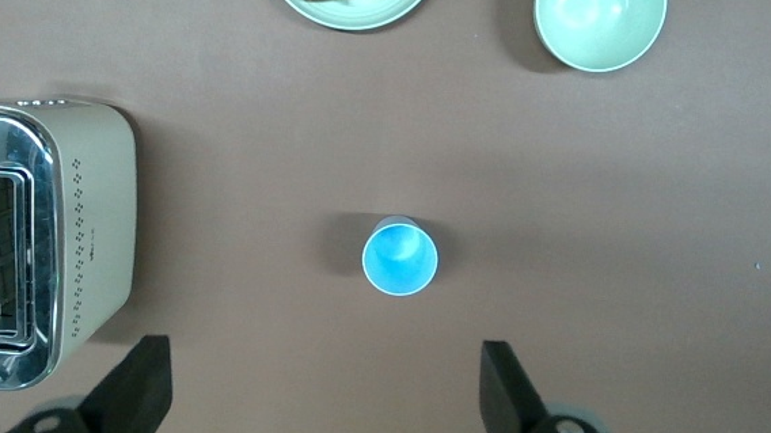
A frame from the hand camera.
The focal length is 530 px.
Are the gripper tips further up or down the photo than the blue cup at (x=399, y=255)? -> Down
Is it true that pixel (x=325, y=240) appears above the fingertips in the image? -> Yes
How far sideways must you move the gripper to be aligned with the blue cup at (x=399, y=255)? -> 0.055m right
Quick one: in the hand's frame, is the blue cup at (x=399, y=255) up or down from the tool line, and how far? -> 0.074m down
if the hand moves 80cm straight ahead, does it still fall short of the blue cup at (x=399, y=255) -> No
